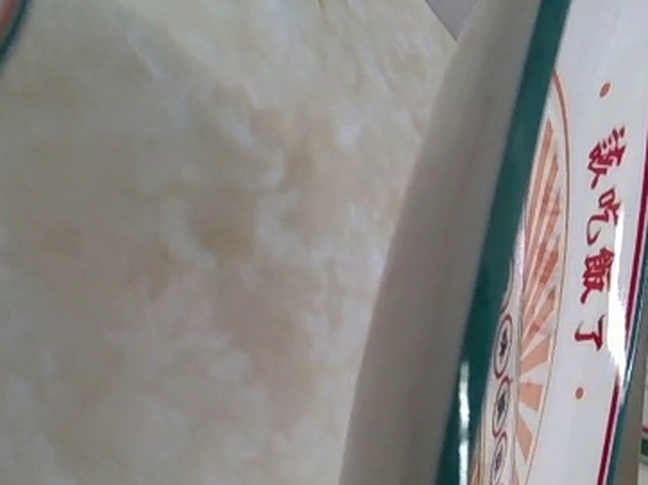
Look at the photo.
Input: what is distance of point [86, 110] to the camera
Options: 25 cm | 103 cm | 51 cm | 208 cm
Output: 25 cm
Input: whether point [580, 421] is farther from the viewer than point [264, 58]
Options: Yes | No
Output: No
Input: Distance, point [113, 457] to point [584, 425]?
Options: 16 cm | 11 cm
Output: 16 cm
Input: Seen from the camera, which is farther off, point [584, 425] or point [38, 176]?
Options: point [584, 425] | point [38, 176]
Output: point [38, 176]
